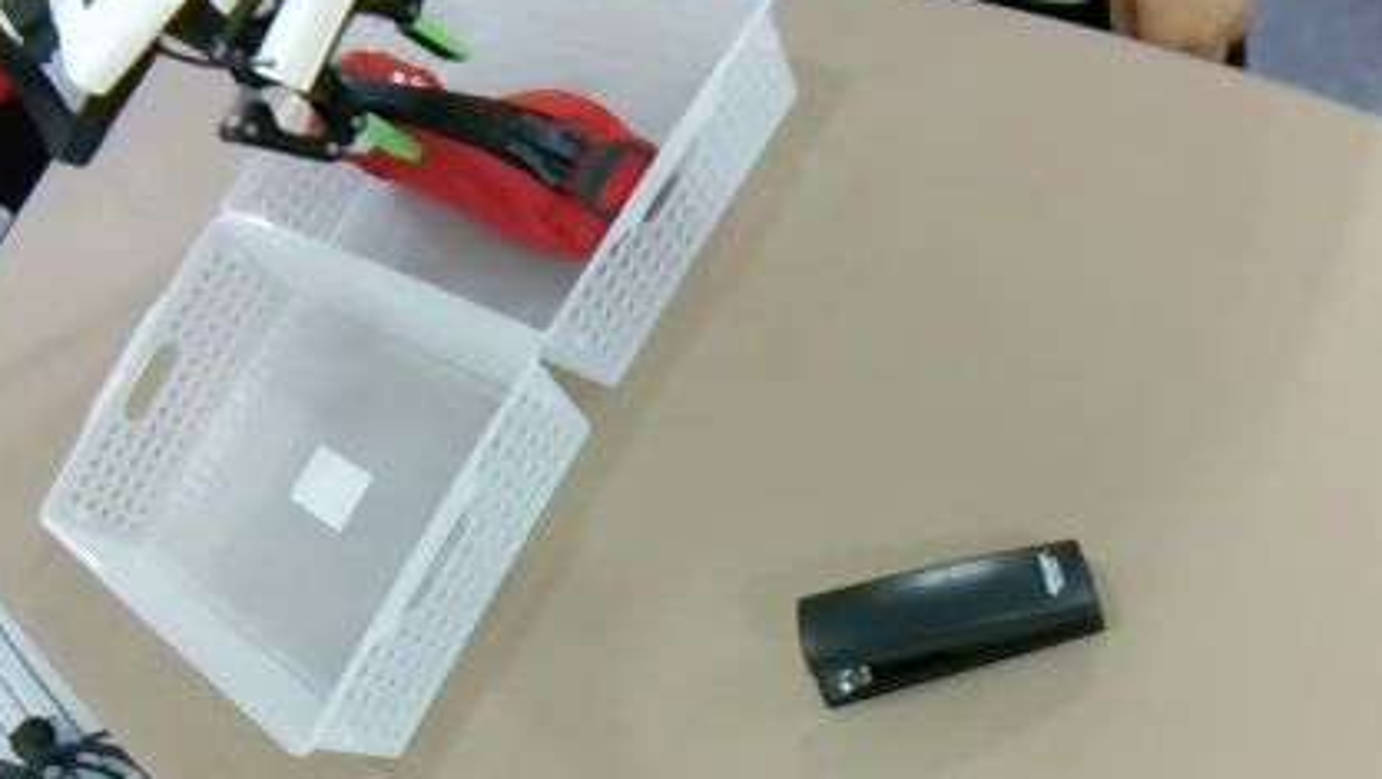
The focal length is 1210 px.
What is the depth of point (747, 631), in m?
0.53
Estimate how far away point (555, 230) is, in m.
0.60
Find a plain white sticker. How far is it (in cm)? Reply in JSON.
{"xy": [333, 482], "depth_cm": 65.1}
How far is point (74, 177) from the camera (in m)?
0.91
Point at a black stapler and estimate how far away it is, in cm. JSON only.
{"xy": [879, 638], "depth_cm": 45.6}
